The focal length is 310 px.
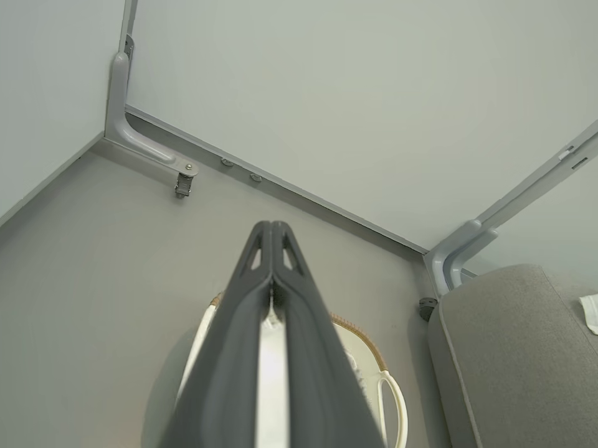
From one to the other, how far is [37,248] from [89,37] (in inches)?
14.00

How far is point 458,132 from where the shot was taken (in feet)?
2.346

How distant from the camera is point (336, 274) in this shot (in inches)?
31.67

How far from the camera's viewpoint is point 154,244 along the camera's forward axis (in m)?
0.586

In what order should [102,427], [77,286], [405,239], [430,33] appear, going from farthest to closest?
1. [405,239]
2. [430,33]
3. [77,286]
4. [102,427]

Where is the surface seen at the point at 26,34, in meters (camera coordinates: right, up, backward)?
(-0.302, 0.212, -0.287)

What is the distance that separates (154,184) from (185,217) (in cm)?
11.3

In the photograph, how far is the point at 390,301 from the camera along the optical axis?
2.772 ft

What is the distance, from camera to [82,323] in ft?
1.434

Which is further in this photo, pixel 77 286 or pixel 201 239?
pixel 201 239

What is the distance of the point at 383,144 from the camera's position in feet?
2.416

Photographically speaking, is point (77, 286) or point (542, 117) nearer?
point (77, 286)

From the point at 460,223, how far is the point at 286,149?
20.80 inches

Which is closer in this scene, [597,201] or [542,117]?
[542,117]

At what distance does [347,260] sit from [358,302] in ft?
0.404

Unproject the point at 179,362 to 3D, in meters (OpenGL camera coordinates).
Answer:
(-0.193, -0.226, -0.479)

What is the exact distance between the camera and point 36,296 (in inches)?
16.68

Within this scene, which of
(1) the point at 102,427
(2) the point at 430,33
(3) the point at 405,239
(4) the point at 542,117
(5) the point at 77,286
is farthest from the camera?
(3) the point at 405,239

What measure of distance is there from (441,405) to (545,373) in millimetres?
271

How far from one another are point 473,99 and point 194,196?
65.4 cm

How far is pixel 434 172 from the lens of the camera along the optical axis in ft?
2.575

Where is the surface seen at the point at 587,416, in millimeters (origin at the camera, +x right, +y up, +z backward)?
(401, -268, -446)

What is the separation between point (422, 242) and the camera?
946mm
